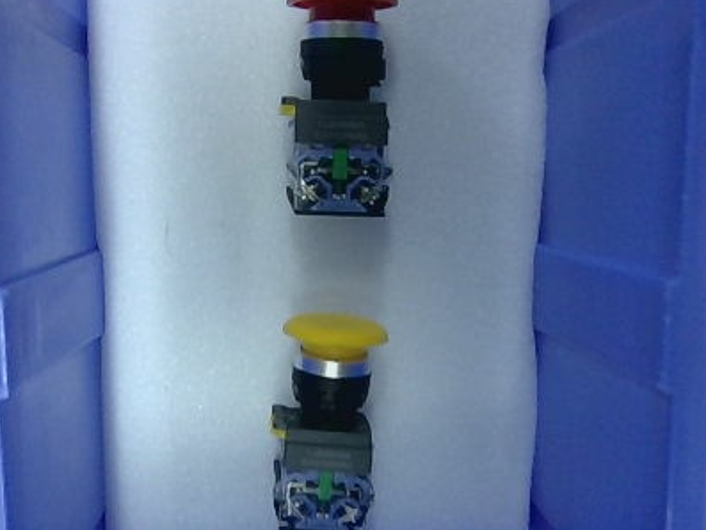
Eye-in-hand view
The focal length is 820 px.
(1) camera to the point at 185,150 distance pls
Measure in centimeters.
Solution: Roughly 31.2 centimeters.
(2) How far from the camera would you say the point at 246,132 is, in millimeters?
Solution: Maybe 313 millimeters.
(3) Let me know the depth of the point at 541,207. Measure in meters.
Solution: Estimated at 0.324 meters.
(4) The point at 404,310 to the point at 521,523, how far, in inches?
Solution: 3.9 inches
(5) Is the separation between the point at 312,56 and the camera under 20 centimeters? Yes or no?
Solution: no
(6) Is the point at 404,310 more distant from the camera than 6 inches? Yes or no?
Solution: yes
